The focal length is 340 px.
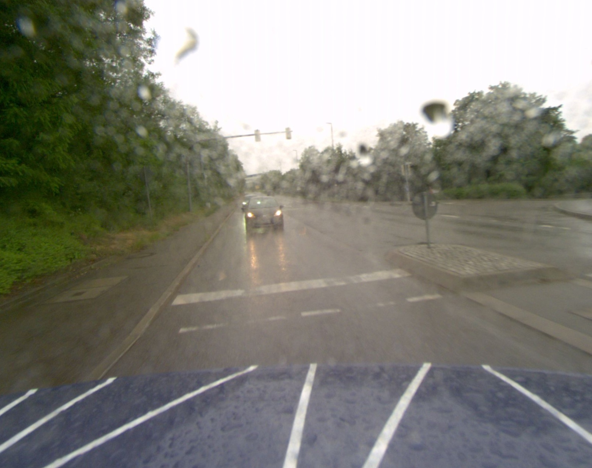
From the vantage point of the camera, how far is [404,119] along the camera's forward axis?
52.3 meters

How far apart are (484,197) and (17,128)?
35.9 meters

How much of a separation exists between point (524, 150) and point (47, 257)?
129 feet

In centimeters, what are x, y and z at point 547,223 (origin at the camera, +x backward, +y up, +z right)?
(-1179, 38, 923)

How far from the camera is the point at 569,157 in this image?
141ft

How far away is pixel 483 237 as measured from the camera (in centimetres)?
1011

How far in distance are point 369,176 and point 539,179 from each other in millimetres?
18786

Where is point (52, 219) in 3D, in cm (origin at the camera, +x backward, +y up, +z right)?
(-977, 44, -671)

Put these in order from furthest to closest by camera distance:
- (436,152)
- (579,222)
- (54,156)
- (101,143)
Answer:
1. (436,152)
2. (101,143)
3. (579,222)
4. (54,156)

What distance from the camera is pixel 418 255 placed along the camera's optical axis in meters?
7.16

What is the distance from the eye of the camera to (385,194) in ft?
141

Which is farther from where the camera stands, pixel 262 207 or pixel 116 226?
pixel 262 207

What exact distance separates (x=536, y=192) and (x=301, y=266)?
42.0 metres

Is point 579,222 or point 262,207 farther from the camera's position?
point 262,207

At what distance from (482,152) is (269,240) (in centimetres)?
3323

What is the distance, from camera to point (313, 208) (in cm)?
2881

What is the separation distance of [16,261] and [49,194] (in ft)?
19.4

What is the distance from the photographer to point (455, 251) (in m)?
8.17

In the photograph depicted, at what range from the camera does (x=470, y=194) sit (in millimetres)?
33918

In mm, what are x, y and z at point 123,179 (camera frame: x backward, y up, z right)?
(-17280, 2808, -8633)

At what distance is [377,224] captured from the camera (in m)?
14.8

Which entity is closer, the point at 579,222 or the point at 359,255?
the point at 359,255

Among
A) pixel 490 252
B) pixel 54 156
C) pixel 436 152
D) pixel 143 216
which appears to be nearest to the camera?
pixel 490 252
